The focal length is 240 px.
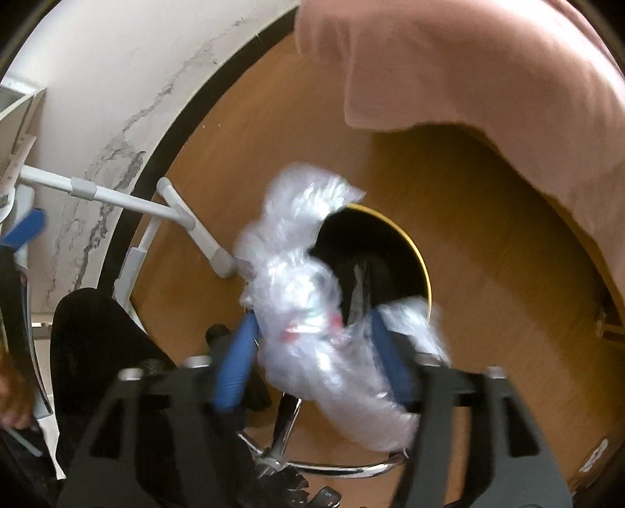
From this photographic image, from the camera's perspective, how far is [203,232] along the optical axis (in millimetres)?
648

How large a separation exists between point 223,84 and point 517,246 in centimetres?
109.0

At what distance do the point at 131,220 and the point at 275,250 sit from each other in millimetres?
975

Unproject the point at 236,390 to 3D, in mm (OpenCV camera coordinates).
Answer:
(-28, 48, 73)

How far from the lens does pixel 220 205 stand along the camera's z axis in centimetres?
67.5

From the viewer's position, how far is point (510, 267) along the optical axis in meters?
0.435

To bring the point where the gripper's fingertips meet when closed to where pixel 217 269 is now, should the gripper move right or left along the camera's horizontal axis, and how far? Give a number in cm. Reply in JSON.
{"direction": "left", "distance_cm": 26.3}

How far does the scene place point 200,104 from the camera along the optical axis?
2.273ft

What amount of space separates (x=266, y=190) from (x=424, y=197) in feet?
1.337

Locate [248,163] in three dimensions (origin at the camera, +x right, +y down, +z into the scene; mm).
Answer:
(-198, -272, 659)

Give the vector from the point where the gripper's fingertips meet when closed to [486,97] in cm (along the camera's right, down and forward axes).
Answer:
(18.9, -21.2, 4.0)

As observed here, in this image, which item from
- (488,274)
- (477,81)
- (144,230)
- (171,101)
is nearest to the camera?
(477,81)

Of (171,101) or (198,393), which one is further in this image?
(171,101)

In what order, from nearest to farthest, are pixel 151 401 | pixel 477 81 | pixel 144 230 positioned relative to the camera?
1. pixel 151 401
2. pixel 477 81
3. pixel 144 230

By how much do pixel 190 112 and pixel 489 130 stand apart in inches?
35.78

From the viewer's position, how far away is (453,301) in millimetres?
475

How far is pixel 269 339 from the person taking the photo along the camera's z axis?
117mm

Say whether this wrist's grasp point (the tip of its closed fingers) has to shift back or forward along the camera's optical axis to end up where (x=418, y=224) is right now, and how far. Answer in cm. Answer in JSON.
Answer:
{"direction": "forward", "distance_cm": 38.4}

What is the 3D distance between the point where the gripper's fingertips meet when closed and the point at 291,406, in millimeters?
418

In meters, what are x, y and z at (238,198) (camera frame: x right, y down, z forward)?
(-0.219, -0.164, 0.657)

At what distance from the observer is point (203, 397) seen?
60 millimetres

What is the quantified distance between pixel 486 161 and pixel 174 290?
1010mm

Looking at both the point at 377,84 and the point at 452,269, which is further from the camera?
the point at 452,269

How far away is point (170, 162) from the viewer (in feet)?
2.514

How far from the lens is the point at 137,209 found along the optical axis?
1.615ft

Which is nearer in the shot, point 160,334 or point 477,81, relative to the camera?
point 477,81

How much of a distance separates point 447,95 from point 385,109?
0.301ft
